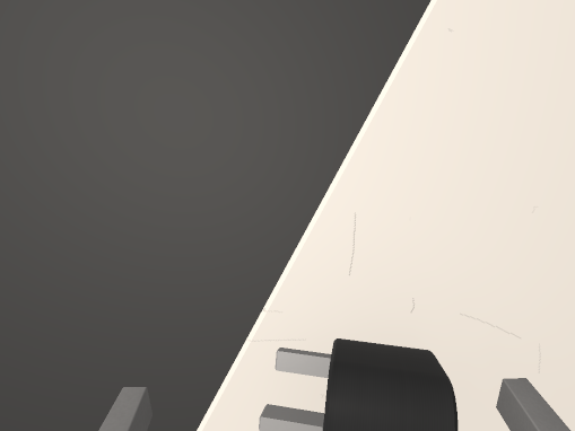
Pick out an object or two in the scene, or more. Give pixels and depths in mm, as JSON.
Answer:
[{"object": "charger", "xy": [368, 390], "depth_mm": 97}]

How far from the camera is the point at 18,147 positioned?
1.010 metres

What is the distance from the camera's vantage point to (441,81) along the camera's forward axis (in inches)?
5.33

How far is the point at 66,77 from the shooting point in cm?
99.4

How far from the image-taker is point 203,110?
93.1 centimetres

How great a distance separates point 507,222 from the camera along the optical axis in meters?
0.130

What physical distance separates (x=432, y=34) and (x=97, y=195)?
3.214 ft

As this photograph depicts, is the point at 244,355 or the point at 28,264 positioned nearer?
the point at 244,355

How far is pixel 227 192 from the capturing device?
915mm

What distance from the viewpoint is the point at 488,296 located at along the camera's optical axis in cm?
13.1

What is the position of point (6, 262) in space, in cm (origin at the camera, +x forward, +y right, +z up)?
(100.6, -71.6, -11.9)

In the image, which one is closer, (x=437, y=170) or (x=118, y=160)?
(x=437, y=170)

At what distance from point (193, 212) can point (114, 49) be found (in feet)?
1.494

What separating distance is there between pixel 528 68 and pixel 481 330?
8.8 centimetres

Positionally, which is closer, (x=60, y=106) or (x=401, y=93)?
(x=401, y=93)

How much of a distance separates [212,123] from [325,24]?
340mm

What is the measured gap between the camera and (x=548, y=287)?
12.8 cm

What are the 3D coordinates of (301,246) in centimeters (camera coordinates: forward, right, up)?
(14.2, 0.5, -1.1)
